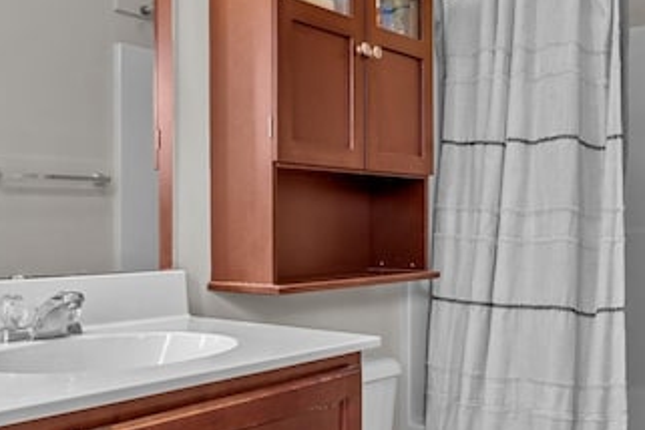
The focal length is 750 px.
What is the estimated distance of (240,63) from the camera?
174 centimetres

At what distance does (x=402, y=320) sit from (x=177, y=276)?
866mm

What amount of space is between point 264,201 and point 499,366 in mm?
839

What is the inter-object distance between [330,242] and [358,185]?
0.68ft

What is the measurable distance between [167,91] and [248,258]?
428 mm

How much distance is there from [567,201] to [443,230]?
406mm

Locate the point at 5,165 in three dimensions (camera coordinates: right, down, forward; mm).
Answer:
(-596, -91, 1494)

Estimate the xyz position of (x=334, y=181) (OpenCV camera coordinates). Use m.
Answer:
(0.04, -0.09, 2.09)

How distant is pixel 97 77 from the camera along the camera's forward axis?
1.65m

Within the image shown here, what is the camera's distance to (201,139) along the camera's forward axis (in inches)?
71.3

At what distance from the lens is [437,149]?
2252 millimetres

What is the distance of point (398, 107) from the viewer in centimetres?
204

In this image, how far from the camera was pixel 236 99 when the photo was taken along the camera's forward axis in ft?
5.74

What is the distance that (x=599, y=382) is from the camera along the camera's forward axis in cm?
190

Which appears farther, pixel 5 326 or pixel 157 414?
pixel 5 326

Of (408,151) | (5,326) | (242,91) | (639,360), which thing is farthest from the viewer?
(639,360)

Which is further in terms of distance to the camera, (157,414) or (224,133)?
(224,133)

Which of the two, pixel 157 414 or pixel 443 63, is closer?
pixel 157 414

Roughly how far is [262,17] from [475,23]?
769mm

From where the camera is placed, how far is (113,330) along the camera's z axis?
5.03 feet

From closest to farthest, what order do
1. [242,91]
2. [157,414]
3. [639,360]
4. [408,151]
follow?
[157,414], [242,91], [408,151], [639,360]

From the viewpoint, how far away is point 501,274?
205cm

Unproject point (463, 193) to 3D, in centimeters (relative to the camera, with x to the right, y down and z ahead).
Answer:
(41, -6, 217)
